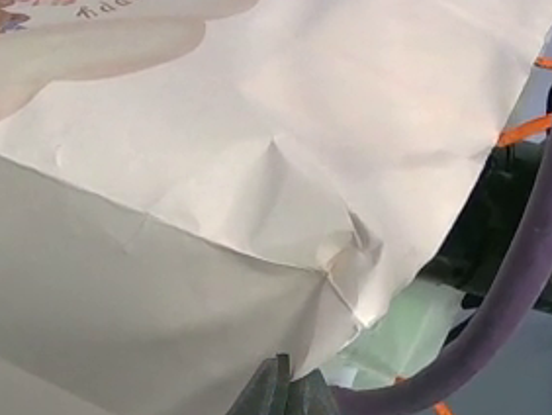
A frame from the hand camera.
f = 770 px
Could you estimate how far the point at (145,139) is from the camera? Approximately 153 mm.
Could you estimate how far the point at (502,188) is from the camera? Approximately 233 mm.
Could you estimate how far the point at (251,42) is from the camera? Approximately 179 mm.
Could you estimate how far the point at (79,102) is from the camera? Approximately 160 mm.
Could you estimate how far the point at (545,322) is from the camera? Approximately 782 mm.
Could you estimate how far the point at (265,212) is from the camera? Approximately 145 mm.
